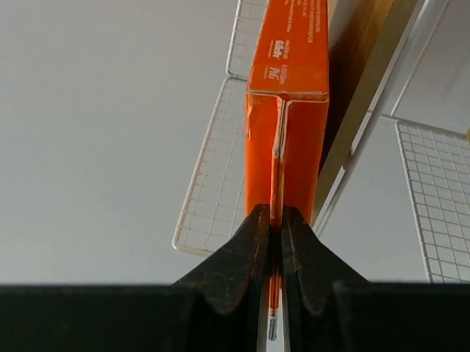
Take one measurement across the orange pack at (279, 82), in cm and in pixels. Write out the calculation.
Physical span ≈ 2.3 cm
Opposite edges: (248, 82), (328, 82)
Span in the image = 328 − 248 = 80 px
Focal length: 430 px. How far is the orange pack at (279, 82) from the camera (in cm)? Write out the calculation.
Depth = focal length × physical span ÷ span in the image = 430 × 2.3 ÷ 80 = 12.4 cm
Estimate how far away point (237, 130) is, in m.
0.345
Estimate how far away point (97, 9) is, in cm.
37.0
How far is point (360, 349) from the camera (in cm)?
3.0
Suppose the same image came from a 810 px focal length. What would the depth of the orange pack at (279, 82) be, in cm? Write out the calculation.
Depth = focal length × physical span ÷ span in the image = 810 × 2.3 ÷ 80 = 23.3 cm
